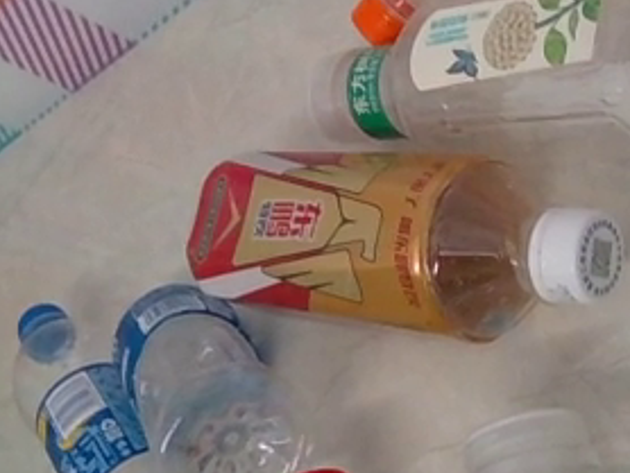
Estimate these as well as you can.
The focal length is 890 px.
distance the spot at 28,394 and the spot at 433,456
Options: 1783 mm | 245 mm | 920 mm | 474 mm
245 mm
depth of the spot at 413,84
Options: 321 mm | 705 mm
321 mm
Quick one: the spot at 291,26 or the spot at 622,55, which is farther out from the camera?
Options: the spot at 291,26 | the spot at 622,55
the spot at 291,26
Could you check if the spot at 28,394 is closer to the camera than 1200 mm?
Options: Yes | No
Yes
I want to know how far the spot at 291,26 is from the spot at 622,55.
Options: 180 mm | 125 mm | 375 mm | 260 mm
260 mm
